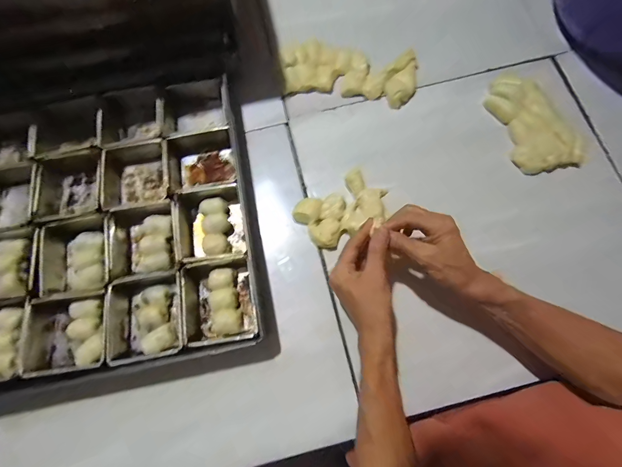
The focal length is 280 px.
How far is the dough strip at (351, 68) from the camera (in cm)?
50.8
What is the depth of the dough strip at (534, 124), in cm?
46.9
